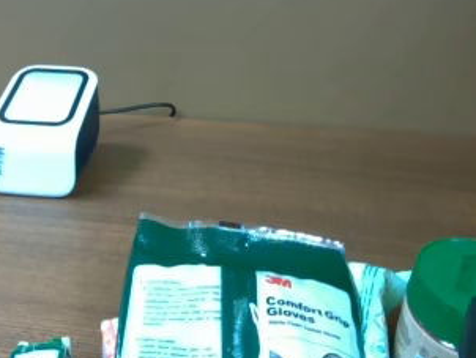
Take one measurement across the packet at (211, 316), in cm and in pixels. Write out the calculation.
True size ~ 13.4 cm
Edge pixels: (120, 316), (360, 316)
Apparent size = 360 - 120 = 240 px
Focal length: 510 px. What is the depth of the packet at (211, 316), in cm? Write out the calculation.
Distance from the camera = focal length * true size / apparent size = 510 * 13.4 / 240 = 28.5 cm
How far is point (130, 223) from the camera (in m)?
0.44
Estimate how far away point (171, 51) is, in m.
0.61
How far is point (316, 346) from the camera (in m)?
0.26
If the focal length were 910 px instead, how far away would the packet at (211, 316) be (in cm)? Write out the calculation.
Distance from the camera = focal length * true size / apparent size = 910 * 13.4 / 240 = 50.8 cm
